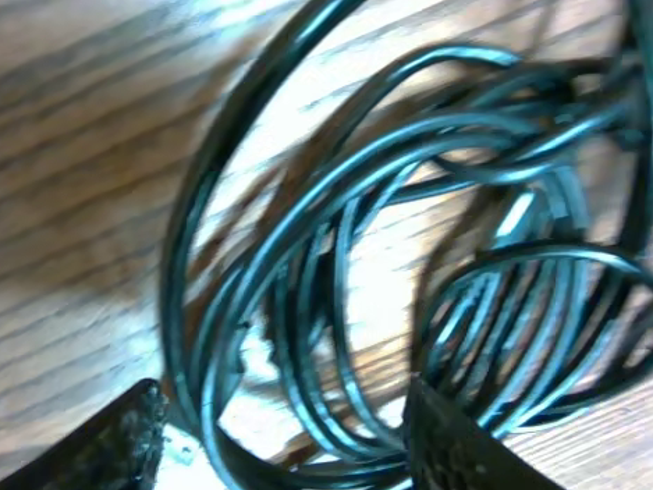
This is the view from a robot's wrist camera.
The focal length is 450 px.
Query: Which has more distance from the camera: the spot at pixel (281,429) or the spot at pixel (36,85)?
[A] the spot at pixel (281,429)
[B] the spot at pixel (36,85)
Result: A
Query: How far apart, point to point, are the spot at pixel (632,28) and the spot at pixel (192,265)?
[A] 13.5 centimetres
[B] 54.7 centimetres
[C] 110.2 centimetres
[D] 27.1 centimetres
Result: A
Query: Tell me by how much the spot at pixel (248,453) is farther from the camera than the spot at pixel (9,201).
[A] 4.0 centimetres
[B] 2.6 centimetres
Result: A
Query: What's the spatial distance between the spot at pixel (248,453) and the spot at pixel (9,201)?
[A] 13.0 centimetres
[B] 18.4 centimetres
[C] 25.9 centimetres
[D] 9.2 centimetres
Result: D
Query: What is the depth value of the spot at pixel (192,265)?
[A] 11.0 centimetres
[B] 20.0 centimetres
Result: A
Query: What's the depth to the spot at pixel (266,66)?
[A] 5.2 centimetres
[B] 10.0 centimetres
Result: B
